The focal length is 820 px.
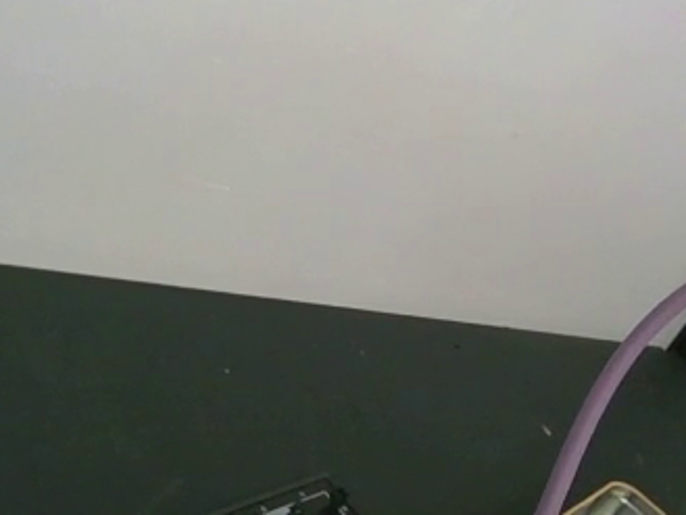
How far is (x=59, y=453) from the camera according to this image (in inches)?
18.67

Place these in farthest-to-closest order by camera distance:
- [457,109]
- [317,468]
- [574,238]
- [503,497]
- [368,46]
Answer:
1. [574,238]
2. [457,109]
3. [368,46]
4. [503,497]
5. [317,468]

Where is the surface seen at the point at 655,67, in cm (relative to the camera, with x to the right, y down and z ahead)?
(28.3, -17.1, 74.1)

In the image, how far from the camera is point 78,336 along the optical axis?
57.4 cm

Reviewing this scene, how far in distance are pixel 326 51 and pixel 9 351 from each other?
1.022 feet

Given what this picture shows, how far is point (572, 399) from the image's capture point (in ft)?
2.51

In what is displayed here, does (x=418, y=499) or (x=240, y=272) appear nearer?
(x=418, y=499)

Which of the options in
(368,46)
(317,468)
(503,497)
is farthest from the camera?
(368,46)

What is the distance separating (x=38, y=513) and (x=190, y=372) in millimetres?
171

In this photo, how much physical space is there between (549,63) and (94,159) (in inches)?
14.96

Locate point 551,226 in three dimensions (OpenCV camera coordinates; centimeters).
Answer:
(20.8, -3.1, 81.2)

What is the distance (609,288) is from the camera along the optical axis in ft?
2.95

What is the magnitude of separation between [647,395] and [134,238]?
54.6 centimetres

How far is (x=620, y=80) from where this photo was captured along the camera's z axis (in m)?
0.73

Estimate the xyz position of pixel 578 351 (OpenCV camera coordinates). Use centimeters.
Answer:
(25.2, 10.1, 86.3)

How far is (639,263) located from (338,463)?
0.49 metres

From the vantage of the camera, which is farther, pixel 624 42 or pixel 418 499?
pixel 624 42

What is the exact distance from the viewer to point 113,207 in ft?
2.09

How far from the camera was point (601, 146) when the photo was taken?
774 mm

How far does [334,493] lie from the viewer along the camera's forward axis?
19.15 inches

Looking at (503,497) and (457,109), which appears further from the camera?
(457,109)

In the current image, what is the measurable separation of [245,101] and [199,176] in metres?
0.07

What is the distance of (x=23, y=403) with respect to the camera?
500 mm
